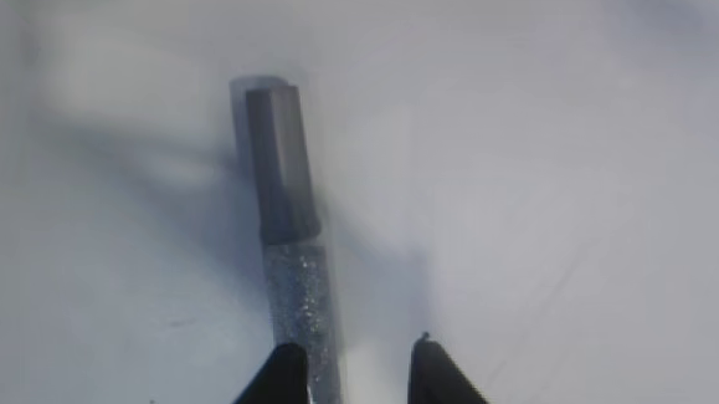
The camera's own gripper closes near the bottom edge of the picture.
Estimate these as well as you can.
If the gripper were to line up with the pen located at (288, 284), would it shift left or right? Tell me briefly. My answer: left.
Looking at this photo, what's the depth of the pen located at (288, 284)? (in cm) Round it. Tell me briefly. It's about 14cm away.
